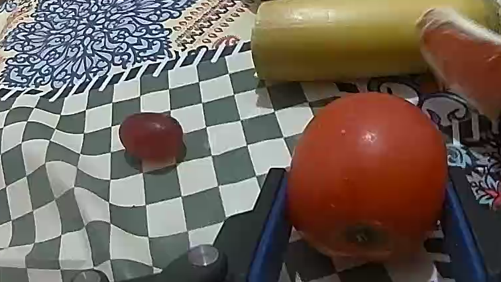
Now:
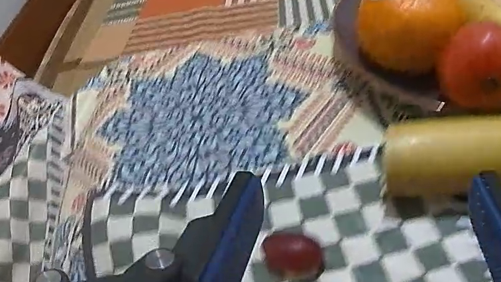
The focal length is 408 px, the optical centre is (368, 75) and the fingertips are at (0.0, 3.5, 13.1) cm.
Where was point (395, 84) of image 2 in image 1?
out of view
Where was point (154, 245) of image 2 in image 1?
[22, 136]
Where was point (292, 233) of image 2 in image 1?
[152, 114]
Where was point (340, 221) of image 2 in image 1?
[209, 108]
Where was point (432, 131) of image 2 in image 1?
[313, 6]
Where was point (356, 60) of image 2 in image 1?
out of view
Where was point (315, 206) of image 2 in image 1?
[186, 95]
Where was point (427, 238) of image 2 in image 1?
[302, 126]
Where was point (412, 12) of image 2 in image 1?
out of view
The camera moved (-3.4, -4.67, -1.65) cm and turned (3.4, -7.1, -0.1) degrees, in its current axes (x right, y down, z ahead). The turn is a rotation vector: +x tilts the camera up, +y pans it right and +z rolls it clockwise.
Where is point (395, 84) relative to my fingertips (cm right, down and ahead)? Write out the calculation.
In image 1: out of view, so can't triangulate
Estimated depth ≈ 23.3 cm
Right of the camera = (x − centre x) × depth ÷ focal length = (395 − 368) × 23.3 ÷ 408 = 1.5 cm
Down from the camera = (y − centre y) × depth ÷ focal length = (84 − 75) × 23.3 ÷ 408 = 0.5 cm
Offset = (right, down, depth) − fingertips = (1.5, 0.5, 23.3) − (0.0, 3.5, 13.1) = (1.5, -3.0, 10.2) cm
Between the fingers? no
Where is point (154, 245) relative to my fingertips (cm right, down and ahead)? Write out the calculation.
In image 1: (22, 136)
Lens distortion: too large to triangulate
Estimated depth ≈ 15.9 cm
Right of the camera ≈ -10.0 cm
Down from the camera ≈ 8.0 cm
Offset = (right, down, depth) − fingertips = (-10.0, 8.0, 15.9) − (0.0, 3.5, 13.1) = (-10.0, 4.5, 2.8) cm
Between the fingers? no
